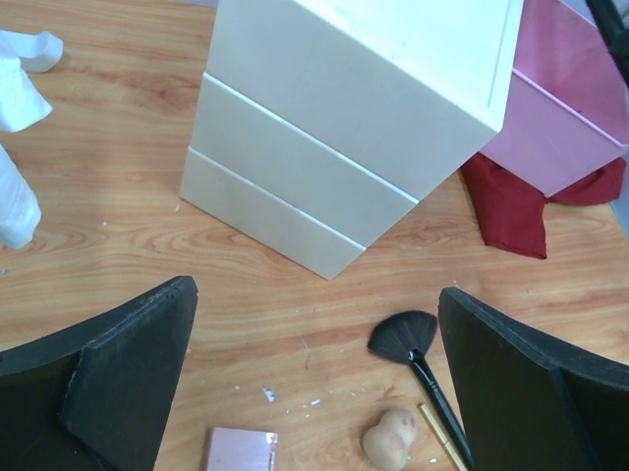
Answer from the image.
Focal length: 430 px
Checking the surface at 580,303 against the surface at 286,292, the farther from the camera turns out to be the surface at 580,303.
Checking the surface at 36,145 against the surface at 51,430, the farther from the camera turns out to be the surface at 36,145.
From the surface at 286,292 to the surface at 284,379 it is 3.1 in.
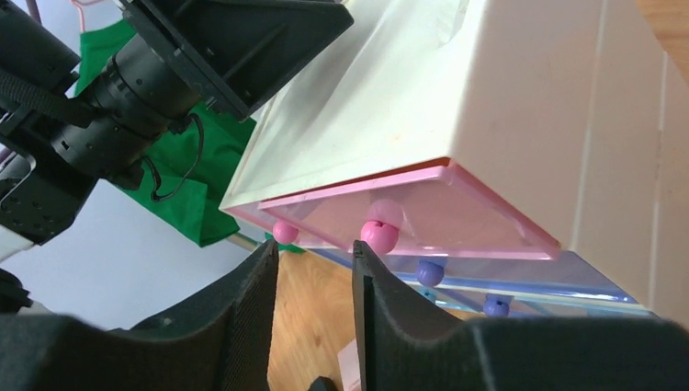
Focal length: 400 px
Checking the surface at 674,105 against the surface at 582,116, the farther from the camera turns out to be the surface at 674,105.
Checking the surface at 514,290 against the surface at 590,78, the farther from the camera turns out to be the surface at 514,290.
From the surface at 514,290 to the surface at 590,78 it is 5.0 in.
